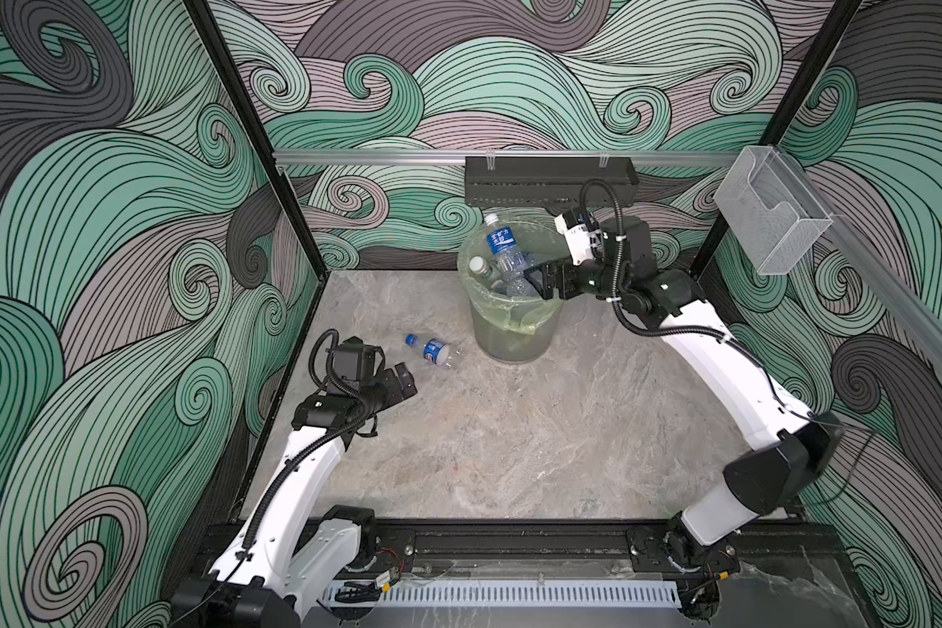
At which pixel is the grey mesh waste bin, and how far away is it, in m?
(499, 341), 0.965 m
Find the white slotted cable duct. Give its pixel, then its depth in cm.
(443, 592), 71.1 cm
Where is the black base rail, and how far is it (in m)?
(478, 550), 0.765 m
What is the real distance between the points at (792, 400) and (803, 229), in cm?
47.5
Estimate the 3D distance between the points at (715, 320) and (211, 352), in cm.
90.9
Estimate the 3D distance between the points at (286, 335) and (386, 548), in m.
0.624
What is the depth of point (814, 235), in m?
0.767
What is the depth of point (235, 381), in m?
0.868
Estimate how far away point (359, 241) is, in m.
1.188
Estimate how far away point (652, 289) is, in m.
0.520
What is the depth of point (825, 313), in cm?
80.2
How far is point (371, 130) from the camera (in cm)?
93.8
